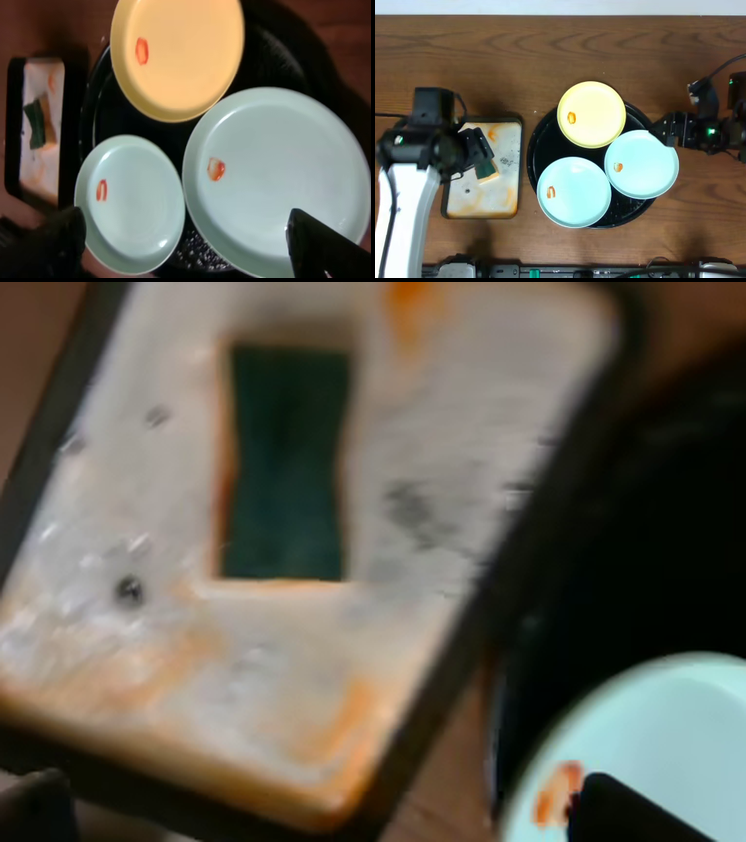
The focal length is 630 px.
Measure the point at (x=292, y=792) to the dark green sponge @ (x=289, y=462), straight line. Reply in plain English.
Roughly 14.1cm in a straight line.
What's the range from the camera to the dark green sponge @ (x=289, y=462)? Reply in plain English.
24.6cm from the camera.
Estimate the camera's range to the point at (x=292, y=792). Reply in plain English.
It's roughly 27.1cm from the lens.
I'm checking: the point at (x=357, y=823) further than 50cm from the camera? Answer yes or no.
no
